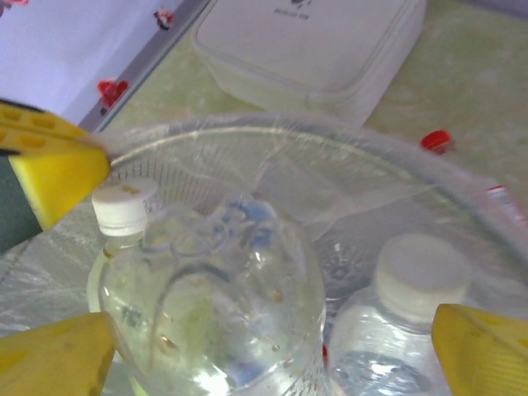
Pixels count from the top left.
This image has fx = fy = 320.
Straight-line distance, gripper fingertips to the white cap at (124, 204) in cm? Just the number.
8.7
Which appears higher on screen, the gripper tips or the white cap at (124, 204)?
the white cap at (124, 204)
